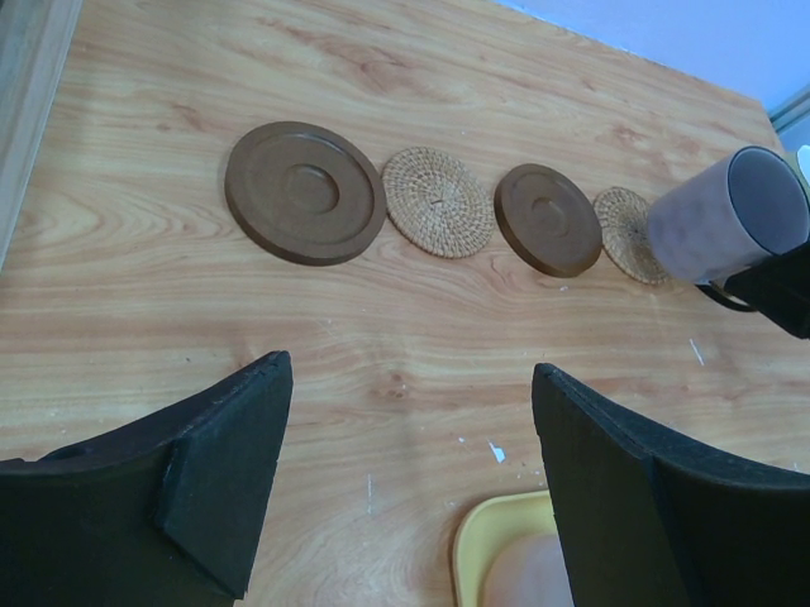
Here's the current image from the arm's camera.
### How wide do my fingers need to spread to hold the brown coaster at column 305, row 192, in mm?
108

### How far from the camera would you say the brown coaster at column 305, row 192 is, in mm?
336

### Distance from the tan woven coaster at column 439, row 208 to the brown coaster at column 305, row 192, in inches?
4.2

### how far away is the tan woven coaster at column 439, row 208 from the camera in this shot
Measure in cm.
38.5

